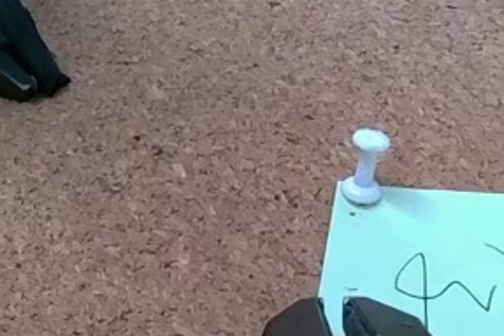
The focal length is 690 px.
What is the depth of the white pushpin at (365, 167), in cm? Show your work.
True size ≈ 1.4 cm
Edges: (359, 205), (373, 129)
Apparent size = sqrt((373 - 359)^2 + (205 - 129)^2) = 77 px
Distance from the camera = focal length * true size / apparent size = 690 * 1.4 / 77 = 12.5 cm
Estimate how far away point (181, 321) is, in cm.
11.7
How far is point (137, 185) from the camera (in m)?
0.136
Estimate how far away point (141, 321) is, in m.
0.117
